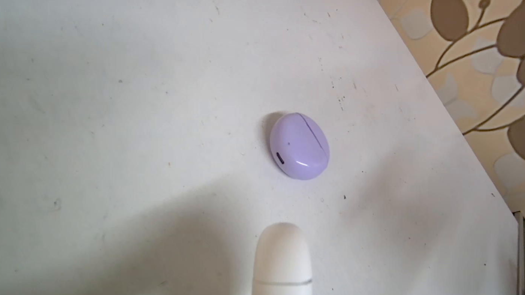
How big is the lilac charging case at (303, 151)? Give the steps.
True size: about 4.7 cm
Opposite edges: (278, 119), (320, 173)
Size in pixels = sqrt((320 - 278)^2 + (173 - 119)^2) = 68 px
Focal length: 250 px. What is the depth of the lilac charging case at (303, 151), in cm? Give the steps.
Depth = focal length * true size / size in pixels = 250 * 4.7 / 68 = 17.3 cm
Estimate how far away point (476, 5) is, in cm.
47.2
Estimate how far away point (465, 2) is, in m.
0.48
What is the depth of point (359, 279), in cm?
18.5
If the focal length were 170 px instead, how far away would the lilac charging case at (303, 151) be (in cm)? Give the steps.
Depth = focal length * true size / size in pixels = 170 * 4.7 / 68 = 11.8 cm
